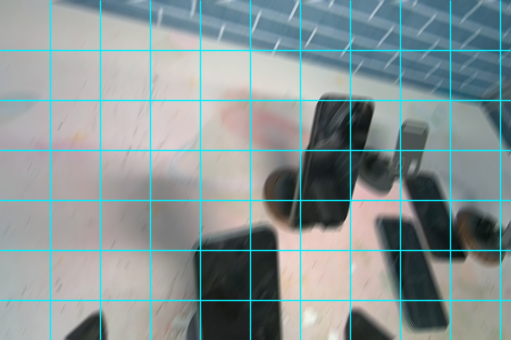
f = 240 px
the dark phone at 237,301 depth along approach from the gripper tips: 69 millimeters
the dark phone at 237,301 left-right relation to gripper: right
